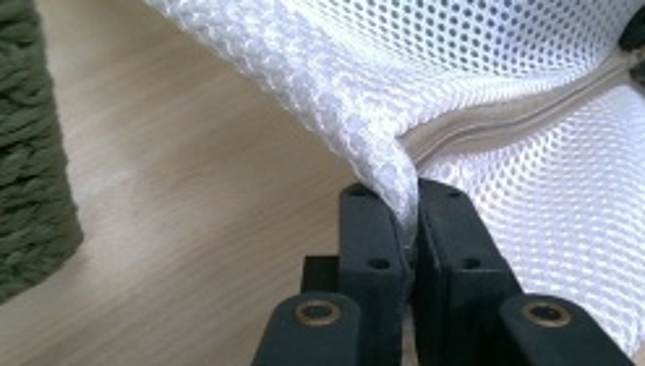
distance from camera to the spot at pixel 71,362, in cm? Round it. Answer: 14cm
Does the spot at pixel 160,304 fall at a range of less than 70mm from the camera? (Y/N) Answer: N
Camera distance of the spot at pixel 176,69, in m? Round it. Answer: 0.18m
